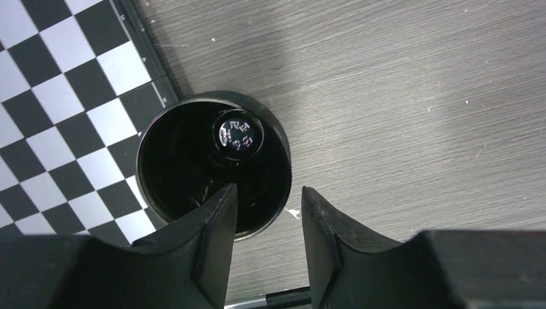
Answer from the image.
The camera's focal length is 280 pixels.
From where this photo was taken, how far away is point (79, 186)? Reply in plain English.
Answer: From the lens, point (79, 186) is about 10.9 inches away.
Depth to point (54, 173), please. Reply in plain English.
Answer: In camera coordinates, point (54, 173) has a depth of 10.8 inches.
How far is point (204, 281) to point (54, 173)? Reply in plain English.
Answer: From point (204, 281) to point (54, 173) it is 11.0 inches.
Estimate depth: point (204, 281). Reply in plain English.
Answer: From where the picture was taken, point (204, 281) is about 3.1 inches away.
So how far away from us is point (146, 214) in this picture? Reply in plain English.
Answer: From the viewpoint of this photo, point (146, 214) is 11.1 inches away.
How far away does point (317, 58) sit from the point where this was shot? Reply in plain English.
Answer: Relative to the camera, point (317, 58) sits at a depth of 9.9 inches.
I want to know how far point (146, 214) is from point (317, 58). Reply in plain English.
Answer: A string stretched from point (146, 214) to point (317, 58) would measure 8.9 inches.
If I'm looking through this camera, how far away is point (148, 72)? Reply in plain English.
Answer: The estimated depth of point (148, 72) from the camera is 9.5 inches.
